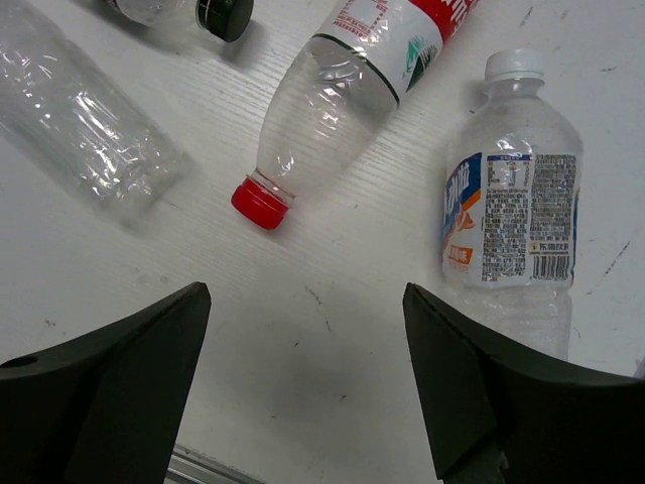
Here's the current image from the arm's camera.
Taking depth into account, what's the distance between the white cap located at (516, 63) and the red cap located at (252, 199)? Measure in meters. Format: JSON
=> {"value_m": 0.163}
The red cap located at (252, 199) length? Measure in meters. Format: JSON
=> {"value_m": 0.031}
i need the depth for the white cap located at (516, 63)
Measure in meters. Format: JSON
=> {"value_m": 0.214}
Tell me how wide the red cap located at (252, 199) is. Measure in meters. Format: JSON
=> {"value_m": 0.019}
